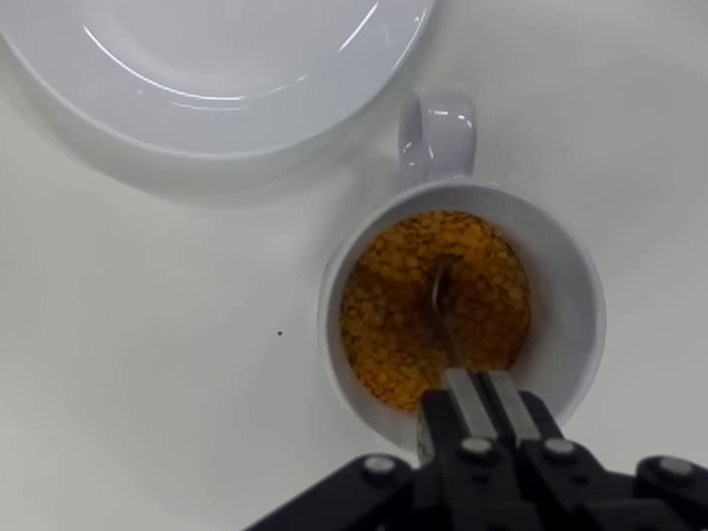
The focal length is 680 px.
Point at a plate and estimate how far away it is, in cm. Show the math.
Position in the image: (214, 66)
Opposite edges: (25, 67), (398, 67)
Apparent span = 398 − 25 = 373 px
Real span ≈ 15.1 cm
Depth = focal length × real span ÷ apparent span = 680 × 15.1 ÷ 373 = 27.5 cm
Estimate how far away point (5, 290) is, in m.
0.297
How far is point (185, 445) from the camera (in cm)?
30.8
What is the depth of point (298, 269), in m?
0.301
